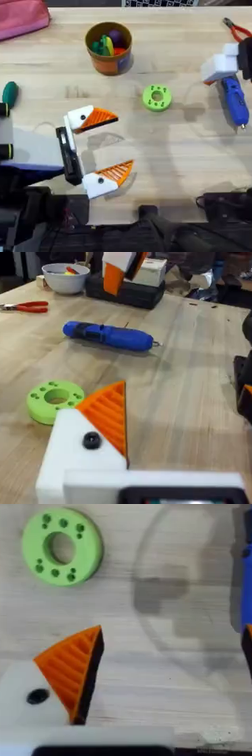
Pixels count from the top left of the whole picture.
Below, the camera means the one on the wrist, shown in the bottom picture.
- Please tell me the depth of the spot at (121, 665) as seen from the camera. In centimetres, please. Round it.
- 40 centimetres
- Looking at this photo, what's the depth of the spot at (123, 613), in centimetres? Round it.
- 37 centimetres
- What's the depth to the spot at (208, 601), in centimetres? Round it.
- 35 centimetres
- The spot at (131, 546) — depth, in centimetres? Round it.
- 35 centimetres
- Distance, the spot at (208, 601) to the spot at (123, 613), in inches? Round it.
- 4 inches
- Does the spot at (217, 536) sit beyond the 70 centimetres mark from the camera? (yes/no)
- no
